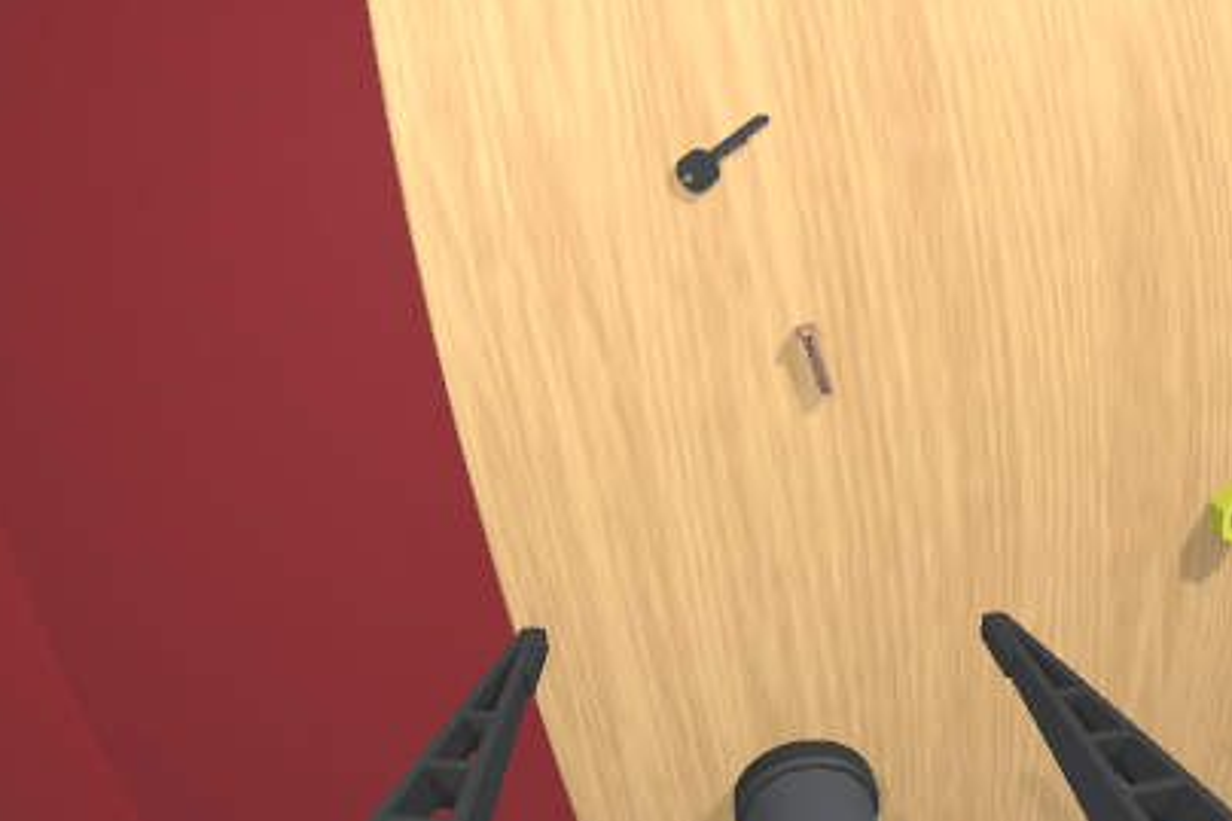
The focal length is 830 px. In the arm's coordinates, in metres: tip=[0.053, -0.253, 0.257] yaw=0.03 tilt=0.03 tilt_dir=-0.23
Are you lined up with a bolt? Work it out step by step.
Bolt: at (812, 355)
Going straight down, the gripper lands at: (704, 347)
Gap right in the picture ≈ 0.052 m
Gap up in the picture ≈ -0.004 m
Picture right, in the arm's axes = (cos(yaw), sin(yaw)) = (cos(0.03), sin(0.03)) = (1.000, 0.030)
Picture up, in the arm's axes = (-sin(yaw), cos(yaw)) = (-0.030, 1.000)
Move = gap right × picture right + gap up × picture up = 0.052 × (1.000, 0.030) + (-0.004) × (-0.030, 1.000) = (0.052, -0.002) m
Goal = tip + move = (0.053, -0.253) + (0.052, -0.002) = (0.105, -0.255) m
Distance to move = √(0.052² + (-0.002)²) = 0.052 m
Lined up (within 0.02 m)? 0.052 ≥ 0.02, so no
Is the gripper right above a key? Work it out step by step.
Key: at (705, 160)
Going straight down, the gripper lands at: (704, 347)
Gap right in the picture ≈ 0.002 m
Gap up in the picture ≈ 0.090 m
Picture right, in the arm's axes = (cos(yaw), sin(yaw)) = (cos(0.03), sin(0.03)) = (1.000, 0.030)
Picture up, in the arm's axes = (-sin(yaw), cos(yaw)) = (-0.030, 1.000)
Move = gap right × picture right + gap up × picture up = 0.002 × (1.000, 0.030) + 0.090 × (-0.030, 1.000) = (-0.001, 0.090) m
Goal = tip + move = (0.053, -0.253) + (-0.001, 0.090) = (0.052, -0.163) m
Distance to move = √((-0.001)² + 0.090²) = 0.090 m
Lined up (within 0.02 m)? 0.090 ≥ 0.02, so no
